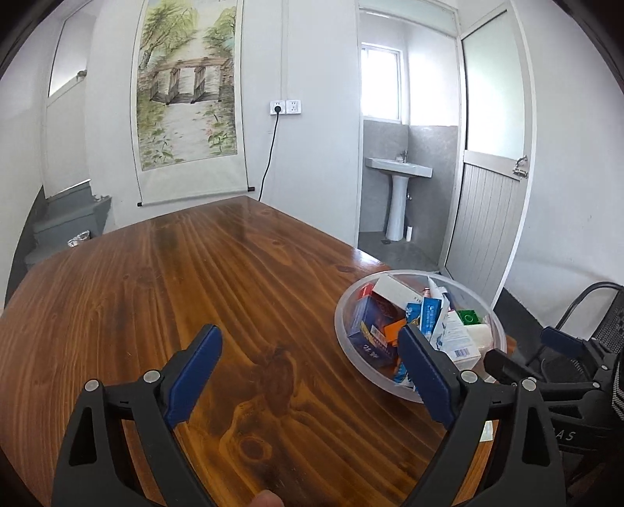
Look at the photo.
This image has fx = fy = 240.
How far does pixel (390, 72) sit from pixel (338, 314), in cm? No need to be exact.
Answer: It comes to 263 centimetres.
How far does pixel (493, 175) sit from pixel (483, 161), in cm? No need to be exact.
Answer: It comes to 14 centimetres.
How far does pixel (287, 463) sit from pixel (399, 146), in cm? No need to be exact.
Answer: It comes to 252 centimetres.
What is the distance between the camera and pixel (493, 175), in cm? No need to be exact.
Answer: Estimated at 96 centimetres.
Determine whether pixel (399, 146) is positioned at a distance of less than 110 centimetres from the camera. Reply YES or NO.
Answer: NO
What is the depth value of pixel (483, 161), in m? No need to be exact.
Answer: Approximately 1.04 metres.
